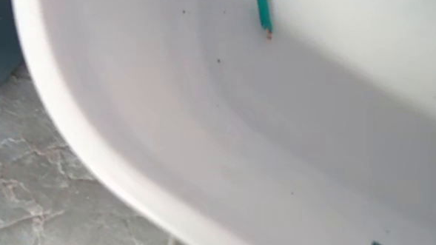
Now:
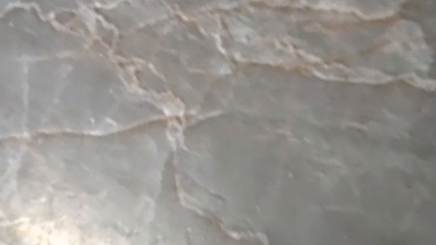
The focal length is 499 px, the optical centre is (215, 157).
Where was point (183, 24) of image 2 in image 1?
[38, 157]
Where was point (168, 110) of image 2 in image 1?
[33, 212]
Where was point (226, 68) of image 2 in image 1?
[65, 183]
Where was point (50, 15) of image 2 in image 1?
out of view
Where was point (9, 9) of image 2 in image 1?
out of view
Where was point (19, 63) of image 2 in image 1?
out of view
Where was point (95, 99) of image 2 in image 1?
out of view
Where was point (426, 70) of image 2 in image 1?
hidden
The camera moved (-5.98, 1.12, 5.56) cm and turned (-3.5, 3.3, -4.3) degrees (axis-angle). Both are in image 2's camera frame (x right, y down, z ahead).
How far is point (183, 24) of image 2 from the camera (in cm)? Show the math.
Same point in image 1: (38, 157)
Lens distortion: small, but non-square pixels can throw off triangulation
Depth by eye: about 10.3 cm
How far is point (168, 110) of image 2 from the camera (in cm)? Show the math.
Same point in image 1: (33, 212)
Lens distortion: small
Corrected for the turn = (33, 212) rotated by (3.5, -3.3, 4.3) degrees = (-2, 167)
Parallax in x = -2 - 168 = -170 px
Pixels from centre = -2 - 215 = -217 px
Depth = (focal length * move right - pixels from centre * move ahead) / parallax = (499 * (-5.98) - (-217) * 5.56) / (-170) = (-2984.02 - (-1206.52)) / (-170) = -1777.5 / (-170) = 10.5 cm
